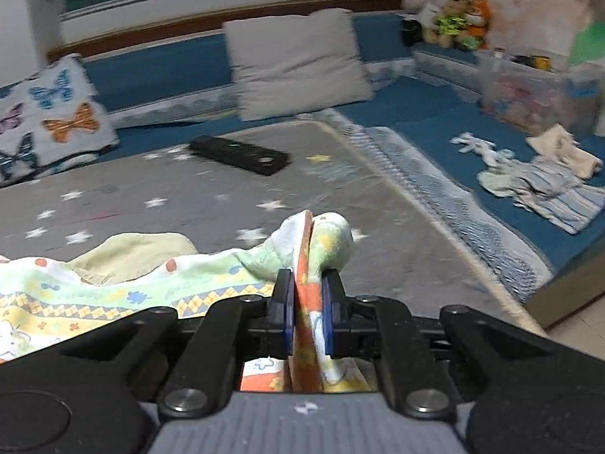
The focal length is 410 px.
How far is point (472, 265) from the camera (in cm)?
29.4
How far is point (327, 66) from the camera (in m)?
1.754
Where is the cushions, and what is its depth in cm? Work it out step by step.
Position in the image: (297, 63)
Edge pixels: (231, 73), (359, 51)
Apparent size = sqrt((359 - 231)^2 + (73 - 51)^2) = 130 px
Physical size ≈ 58.7 cm
Distance = focal length * physical size / apparent size = 410 * 58.7 / 130 = 185.1 cm
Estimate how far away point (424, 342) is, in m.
0.074
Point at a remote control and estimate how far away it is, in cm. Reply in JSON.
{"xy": [238, 154], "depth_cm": 49.8}
